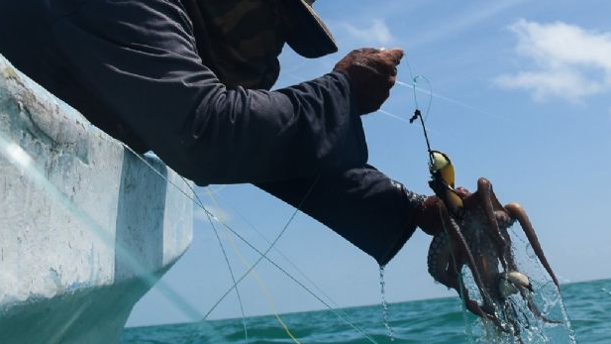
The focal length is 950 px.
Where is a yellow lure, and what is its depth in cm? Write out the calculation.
Pixel: (446, 174)
Edge pixels: (435, 151), (459, 207)
Span in pixels = √((459 − 435)² + (207 − 151)²) = 61 px
True span ≈ 10.0 cm
Distance = focal length × true span ÷ span in pixels = 950 × 10.0 ÷ 61 = 155.7 cm
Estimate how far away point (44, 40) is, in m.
1.220
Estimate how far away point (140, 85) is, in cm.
114.8
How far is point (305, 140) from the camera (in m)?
1.274
